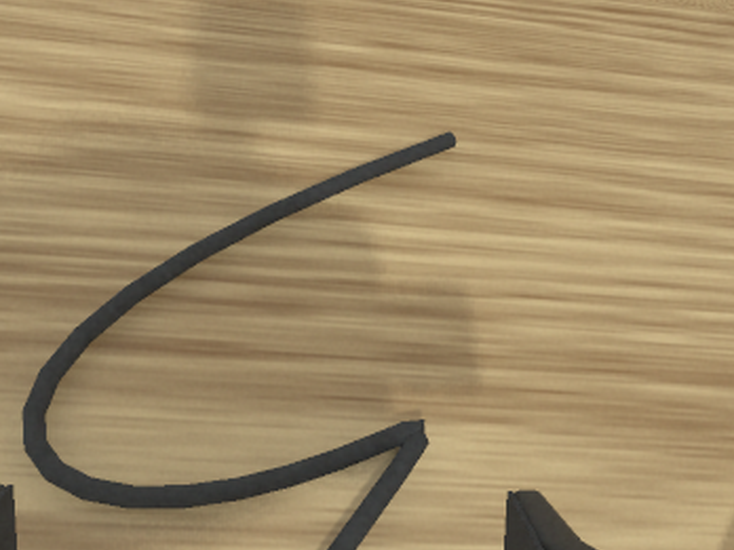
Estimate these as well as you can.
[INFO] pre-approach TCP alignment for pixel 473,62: Right 0.064 m, then up 0.090 m.
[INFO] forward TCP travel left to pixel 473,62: 0.191 m.
